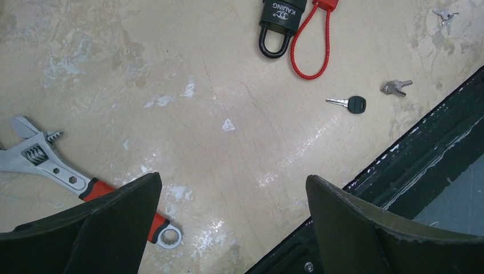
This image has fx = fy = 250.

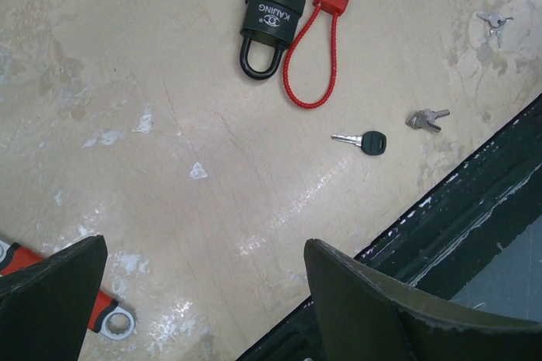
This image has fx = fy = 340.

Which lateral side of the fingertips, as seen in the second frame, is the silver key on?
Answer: right
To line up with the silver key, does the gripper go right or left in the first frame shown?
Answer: right
